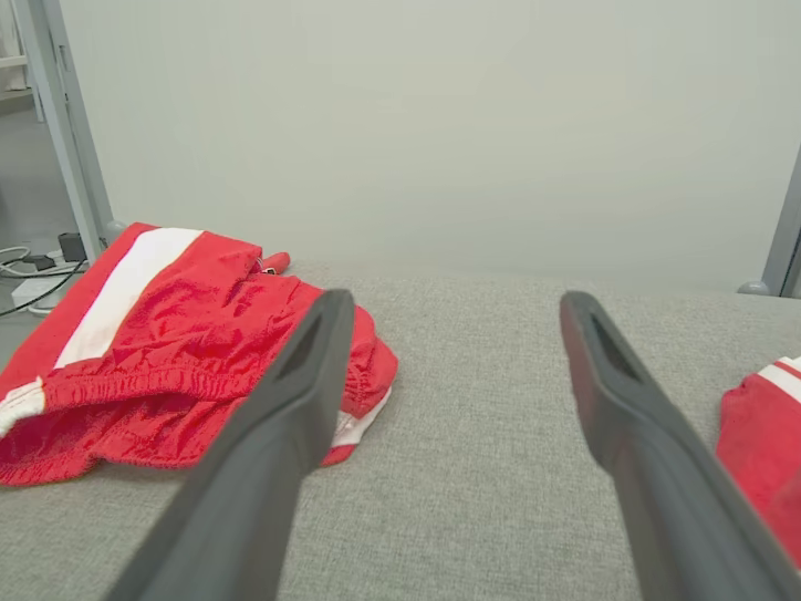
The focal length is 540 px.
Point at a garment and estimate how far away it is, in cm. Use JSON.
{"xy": [142, 361], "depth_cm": 29.2}
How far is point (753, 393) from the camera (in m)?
0.275
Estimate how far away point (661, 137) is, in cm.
65.1
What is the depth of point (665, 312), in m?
0.394
